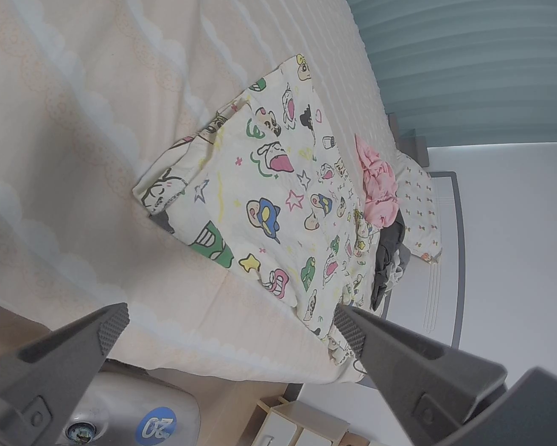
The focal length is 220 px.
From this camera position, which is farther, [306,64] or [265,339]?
[306,64]

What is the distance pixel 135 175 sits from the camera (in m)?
0.118

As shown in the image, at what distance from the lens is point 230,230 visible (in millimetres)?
182

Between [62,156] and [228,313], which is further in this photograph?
[228,313]

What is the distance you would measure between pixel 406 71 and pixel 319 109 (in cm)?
143.2

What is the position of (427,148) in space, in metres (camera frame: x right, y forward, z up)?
(1.279, 1.659, 0.580)

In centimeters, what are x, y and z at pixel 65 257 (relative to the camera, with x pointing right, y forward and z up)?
(-11.6, 8.6, -2.3)

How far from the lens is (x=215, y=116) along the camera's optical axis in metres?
0.174

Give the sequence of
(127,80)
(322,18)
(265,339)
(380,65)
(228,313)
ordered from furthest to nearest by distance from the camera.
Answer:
(380,65)
(322,18)
(265,339)
(228,313)
(127,80)

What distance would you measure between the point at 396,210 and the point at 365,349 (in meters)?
0.697

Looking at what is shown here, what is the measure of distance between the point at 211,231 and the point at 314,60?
0.397 metres

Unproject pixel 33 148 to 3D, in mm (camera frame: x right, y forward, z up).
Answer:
(-125, 65, 36)

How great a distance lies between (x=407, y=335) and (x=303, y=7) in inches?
22.34

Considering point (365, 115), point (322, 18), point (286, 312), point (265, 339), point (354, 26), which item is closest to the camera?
point (265, 339)

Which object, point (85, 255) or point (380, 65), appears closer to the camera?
point (85, 255)

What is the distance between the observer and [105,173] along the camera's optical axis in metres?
0.102

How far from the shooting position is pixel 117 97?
0.101 meters

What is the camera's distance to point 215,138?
14.5 centimetres

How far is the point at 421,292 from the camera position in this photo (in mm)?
1174

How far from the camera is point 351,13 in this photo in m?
0.798

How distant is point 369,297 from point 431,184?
3.717 feet

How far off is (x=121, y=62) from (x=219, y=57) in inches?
4.15

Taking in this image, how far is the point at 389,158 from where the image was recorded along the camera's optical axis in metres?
1.161
